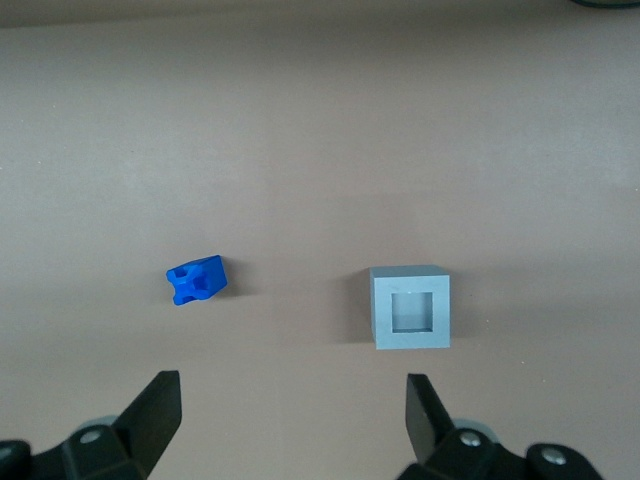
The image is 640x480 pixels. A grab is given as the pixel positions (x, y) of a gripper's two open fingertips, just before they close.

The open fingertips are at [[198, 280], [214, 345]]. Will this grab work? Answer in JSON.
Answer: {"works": false, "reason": "finger_hits_object"}

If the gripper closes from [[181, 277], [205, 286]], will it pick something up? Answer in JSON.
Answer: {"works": false, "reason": "too_narrow"}

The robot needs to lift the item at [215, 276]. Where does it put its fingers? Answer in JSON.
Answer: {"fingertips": [[169, 257], [217, 304]]}

